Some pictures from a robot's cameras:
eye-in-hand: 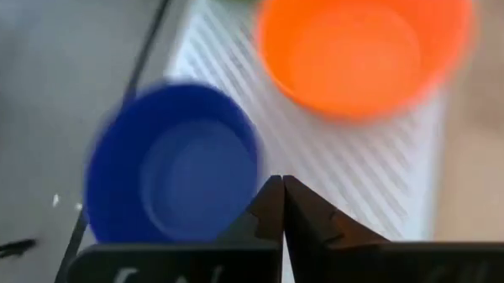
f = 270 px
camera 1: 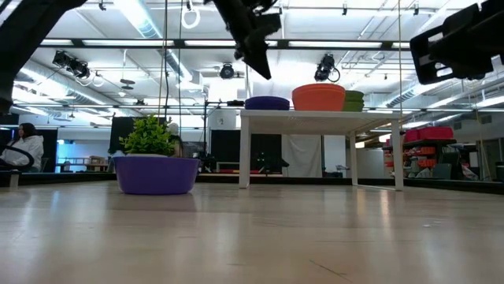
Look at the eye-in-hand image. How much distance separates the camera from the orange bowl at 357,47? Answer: 8.1 inches
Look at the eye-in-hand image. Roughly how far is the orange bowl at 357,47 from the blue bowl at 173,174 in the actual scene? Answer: 6.9 inches
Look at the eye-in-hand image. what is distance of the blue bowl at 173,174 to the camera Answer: 8.6 inches
